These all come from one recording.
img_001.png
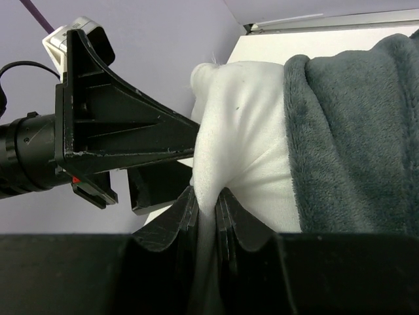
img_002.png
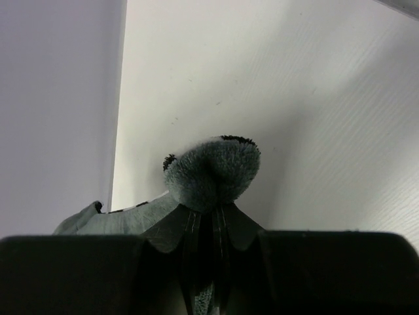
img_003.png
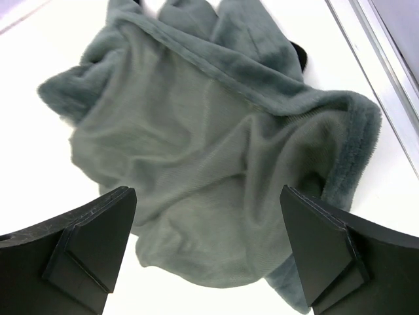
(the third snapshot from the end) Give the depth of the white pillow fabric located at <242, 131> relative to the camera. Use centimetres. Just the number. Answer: 14.2
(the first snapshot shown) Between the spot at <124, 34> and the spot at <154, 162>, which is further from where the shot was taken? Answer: spot at <124, 34>
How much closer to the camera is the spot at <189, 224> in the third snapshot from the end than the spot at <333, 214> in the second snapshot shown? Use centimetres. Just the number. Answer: 22.1
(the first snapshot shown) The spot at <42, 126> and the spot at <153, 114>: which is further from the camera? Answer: spot at <42, 126>
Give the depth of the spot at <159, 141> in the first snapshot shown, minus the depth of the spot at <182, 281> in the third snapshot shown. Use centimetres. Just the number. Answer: -20.4
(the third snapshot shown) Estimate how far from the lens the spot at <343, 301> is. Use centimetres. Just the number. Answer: 8.0
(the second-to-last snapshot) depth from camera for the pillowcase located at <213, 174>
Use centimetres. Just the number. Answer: 12.7
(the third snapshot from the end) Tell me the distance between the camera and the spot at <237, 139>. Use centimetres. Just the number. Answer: 13.8
